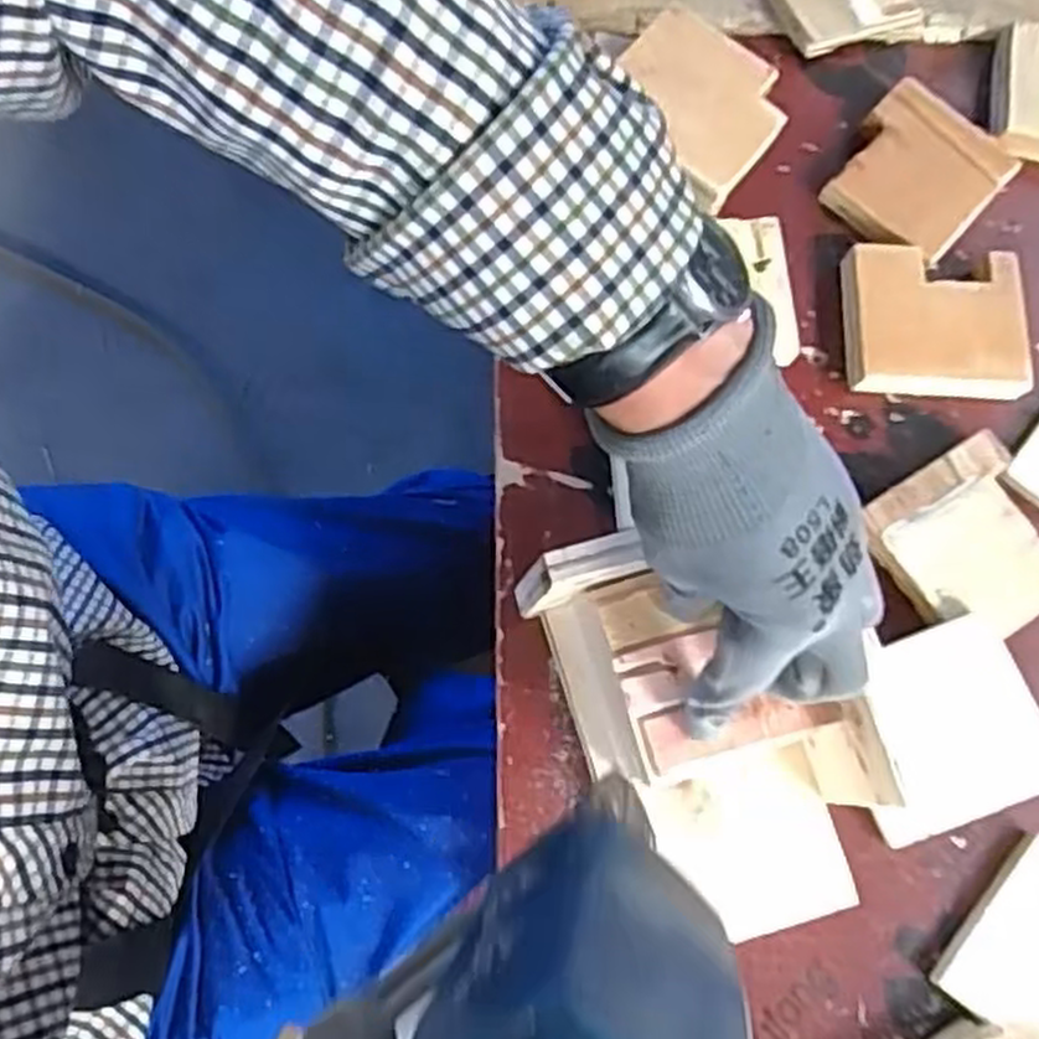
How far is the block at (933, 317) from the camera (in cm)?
52.9
